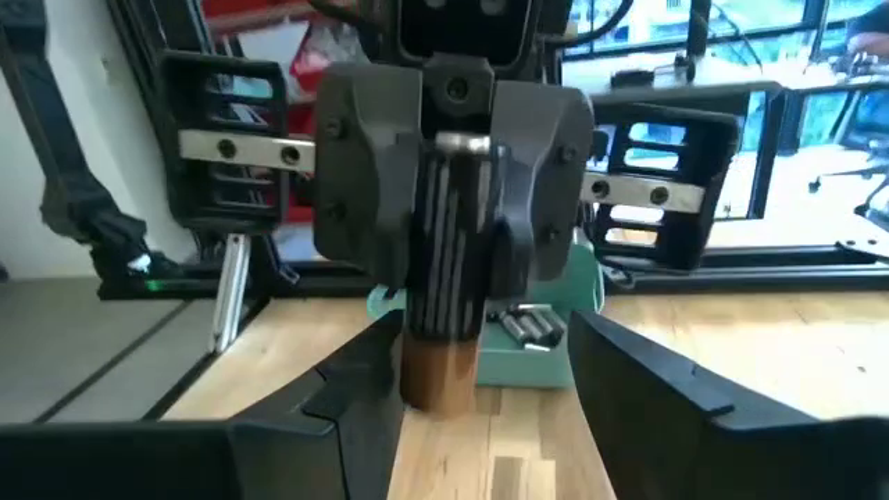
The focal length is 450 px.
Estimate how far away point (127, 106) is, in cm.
241.7
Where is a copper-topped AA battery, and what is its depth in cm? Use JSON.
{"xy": [459, 179], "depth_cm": 7.0}
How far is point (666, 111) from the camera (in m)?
0.149
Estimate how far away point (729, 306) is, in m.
0.462
